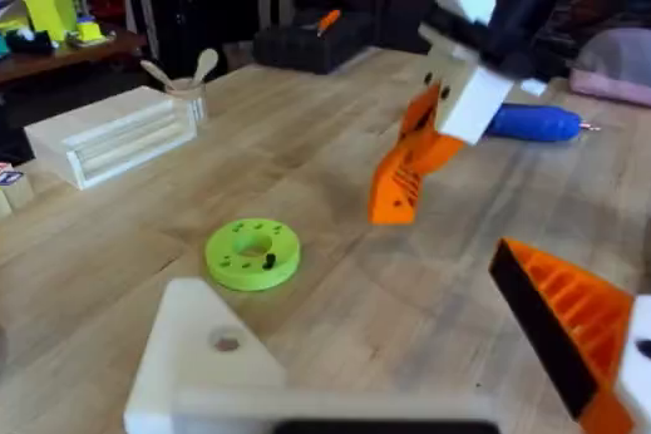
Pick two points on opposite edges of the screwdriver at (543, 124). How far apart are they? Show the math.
Actual span ≈ 4.7 cm
Endpoints: (543, 141), (545, 105)
Span in pixels = √((545 - 543)² + (141 - 105)²) = 36 px
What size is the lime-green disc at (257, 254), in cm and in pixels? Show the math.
Actual span ≈ 8.8 cm
Endpoints: (205, 254), (299, 254)
Span in pixels = 299 - 205 = 94 px
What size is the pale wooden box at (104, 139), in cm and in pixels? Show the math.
Actual span ≈ 20.3 cm
Endpoints: (41, 162), (188, 110)
Span in pixels = √((188 - 41)² + (162 - 110)²) = 156 px
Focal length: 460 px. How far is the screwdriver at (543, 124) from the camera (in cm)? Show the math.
Distance from the camera = focal length · actual span / span in pixels = 460 · 4.7 / 36 = 60.1 cm
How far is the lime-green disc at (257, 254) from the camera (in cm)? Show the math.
Distance from the camera = focal length · actual span / span in pixels = 460 · 8.8 / 94 = 43.1 cm
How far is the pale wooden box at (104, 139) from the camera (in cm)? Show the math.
Distance from the camera = focal length · actual span / span in pixels = 460 · 20.3 / 156 = 59.9 cm
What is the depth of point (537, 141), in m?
0.621
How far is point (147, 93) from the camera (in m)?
0.667
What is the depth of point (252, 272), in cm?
40.1
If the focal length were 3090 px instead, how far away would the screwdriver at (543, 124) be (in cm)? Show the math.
Distance from the camera = focal length · actual span / span in pixels = 3090 · 4.7 / 36 = 403.4 cm
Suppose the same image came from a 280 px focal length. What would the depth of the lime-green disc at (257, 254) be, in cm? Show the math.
Distance from the camera = focal length · actual span / span in pixels = 280 · 8.8 / 94 = 26.2 cm
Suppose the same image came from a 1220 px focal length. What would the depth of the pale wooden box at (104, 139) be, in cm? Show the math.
Distance from the camera = focal length · actual span / span in pixels = 1220 · 20.3 / 156 = 158.8 cm
